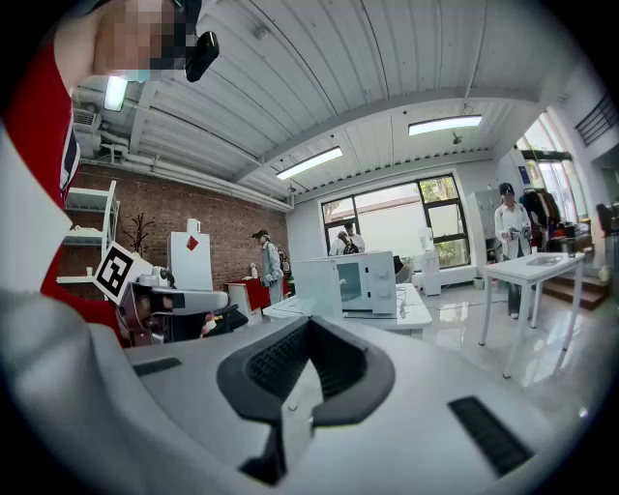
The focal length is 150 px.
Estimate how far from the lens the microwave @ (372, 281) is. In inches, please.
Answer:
Roughly 20.5 inches from the viewpoint.
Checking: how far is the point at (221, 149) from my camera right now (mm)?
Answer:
The point at (221, 149) sits about 1850 millimeters away.
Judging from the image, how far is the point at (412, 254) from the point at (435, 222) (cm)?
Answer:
approx 91.8 centimeters
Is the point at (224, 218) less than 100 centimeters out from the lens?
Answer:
No
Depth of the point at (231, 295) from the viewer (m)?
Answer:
I'd say 2.375 meters.
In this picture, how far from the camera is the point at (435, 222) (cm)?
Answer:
Around 268.5 centimeters.
